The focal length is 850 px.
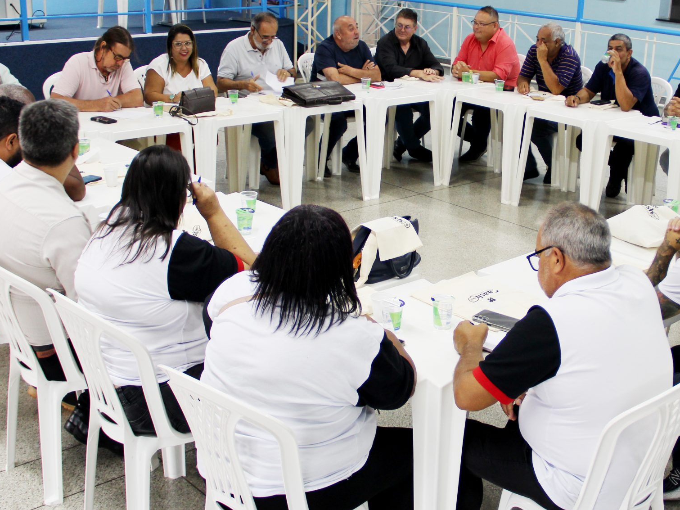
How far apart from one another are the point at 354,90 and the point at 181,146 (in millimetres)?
1358

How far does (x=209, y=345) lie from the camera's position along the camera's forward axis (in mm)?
1939

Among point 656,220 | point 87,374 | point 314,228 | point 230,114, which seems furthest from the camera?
point 230,114

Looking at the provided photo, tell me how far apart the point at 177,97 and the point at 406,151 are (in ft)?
7.27

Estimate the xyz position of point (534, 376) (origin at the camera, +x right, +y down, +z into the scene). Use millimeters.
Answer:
(429, 270, 1844)

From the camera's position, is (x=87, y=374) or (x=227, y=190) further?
(x=227, y=190)

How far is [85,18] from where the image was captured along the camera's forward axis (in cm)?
1086

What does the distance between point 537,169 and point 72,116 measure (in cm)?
420

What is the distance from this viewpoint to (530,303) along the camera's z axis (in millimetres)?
2530

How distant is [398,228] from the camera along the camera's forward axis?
2.71m

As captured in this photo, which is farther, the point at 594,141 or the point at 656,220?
the point at 594,141

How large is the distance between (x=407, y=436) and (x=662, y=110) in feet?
13.3

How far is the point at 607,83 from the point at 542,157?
2.62 ft

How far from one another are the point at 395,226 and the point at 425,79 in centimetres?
350

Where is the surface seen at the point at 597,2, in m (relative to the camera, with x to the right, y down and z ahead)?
(3.06, -3.01, 9.73)

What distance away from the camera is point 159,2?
35.5ft

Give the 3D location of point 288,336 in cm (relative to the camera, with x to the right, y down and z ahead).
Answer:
(-11, 17, 182)

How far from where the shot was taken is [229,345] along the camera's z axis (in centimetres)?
188

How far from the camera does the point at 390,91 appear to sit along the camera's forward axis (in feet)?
18.7

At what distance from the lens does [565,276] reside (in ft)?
6.47

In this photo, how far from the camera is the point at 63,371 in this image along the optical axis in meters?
2.66

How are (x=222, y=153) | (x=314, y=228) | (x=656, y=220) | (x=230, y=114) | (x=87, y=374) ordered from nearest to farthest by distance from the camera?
(x=314, y=228)
(x=87, y=374)
(x=656, y=220)
(x=230, y=114)
(x=222, y=153)
